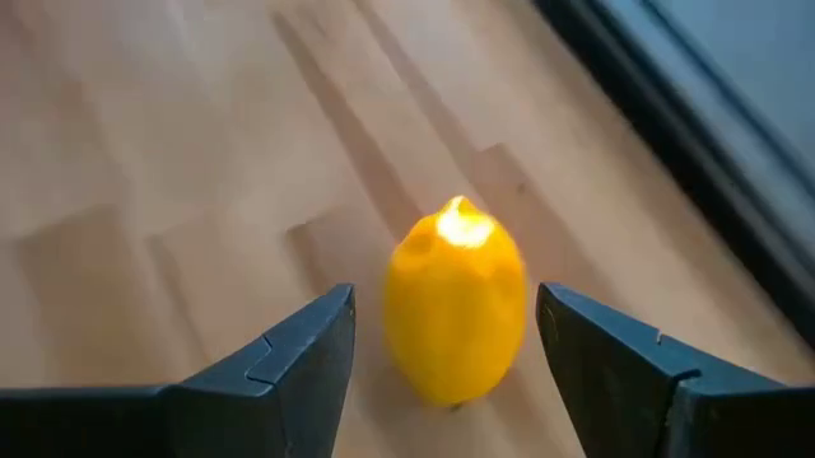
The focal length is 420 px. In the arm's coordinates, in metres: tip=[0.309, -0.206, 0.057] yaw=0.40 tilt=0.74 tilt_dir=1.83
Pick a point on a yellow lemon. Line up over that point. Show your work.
Yellow lemon: pixel (453, 288)
Going straight down, the gripper lands at: (439, 316)
Gap right in the image ≈ 0.005 m
Gap up in the image ≈ 0.009 m
Image right, in the arm's axes = (cos(yaw), sin(yaw)) = (cos(0.40), sin(0.40)) = (0.921, 0.389)
Image up, in the arm's axes = (-sin(yaw), cos(yaw)) = (-0.389, 0.921)
Move = gap right × image right + gap up × image up = 0.005 × (0.921, 0.389) + 0.009 × (-0.389, 0.921) = (0.001, 0.010) m
New position = tip + move = (0.309, -0.206) + (0.001, 0.010) = (0.310, -0.196) m
Distance to move = √(0.001² + 0.010²) = 0.010 m
Lined up before moving (within 0.02 m)? 0.010 < 0.02, so yes
